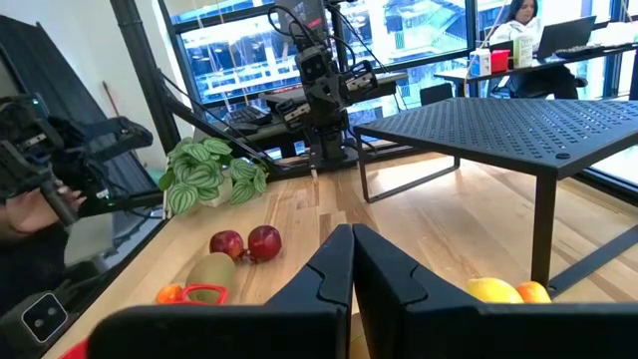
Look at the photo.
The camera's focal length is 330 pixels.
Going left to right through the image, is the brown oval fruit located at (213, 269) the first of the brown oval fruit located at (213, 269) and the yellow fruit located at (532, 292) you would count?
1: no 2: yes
2
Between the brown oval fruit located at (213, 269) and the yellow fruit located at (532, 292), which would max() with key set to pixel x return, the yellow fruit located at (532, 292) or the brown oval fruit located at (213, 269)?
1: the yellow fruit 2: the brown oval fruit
1
